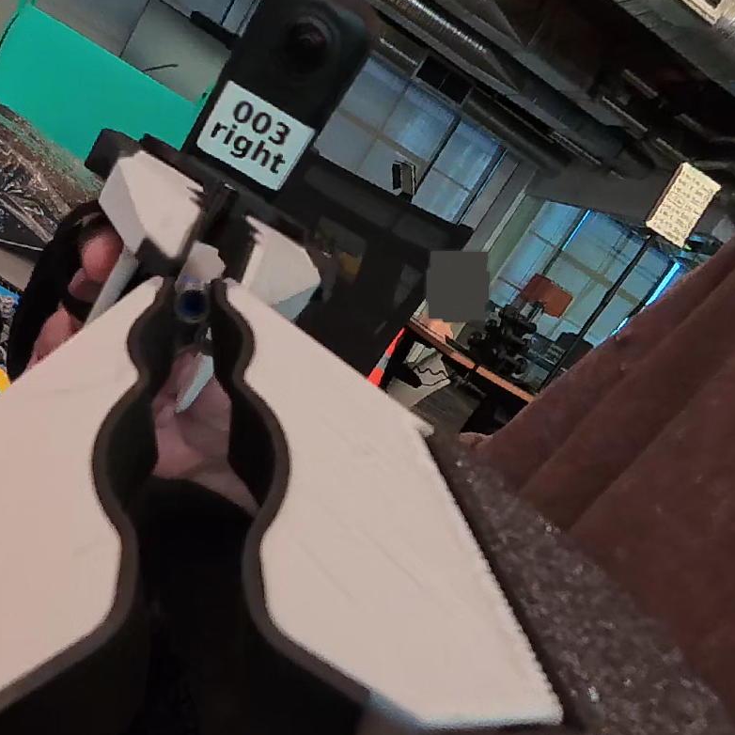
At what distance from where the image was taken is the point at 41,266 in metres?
0.260

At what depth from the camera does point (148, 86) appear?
1344 millimetres

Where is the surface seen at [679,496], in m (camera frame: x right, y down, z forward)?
(0.113, 0.049, 0.325)

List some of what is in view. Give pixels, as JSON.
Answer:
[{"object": "small blue pin", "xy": [189, 301]}]

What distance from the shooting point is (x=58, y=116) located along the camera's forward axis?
1.323m

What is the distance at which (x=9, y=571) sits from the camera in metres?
0.070

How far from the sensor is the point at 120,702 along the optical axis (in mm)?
70

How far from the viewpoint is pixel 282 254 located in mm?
210

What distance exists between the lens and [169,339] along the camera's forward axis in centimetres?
12.5

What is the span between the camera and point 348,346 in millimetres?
1467
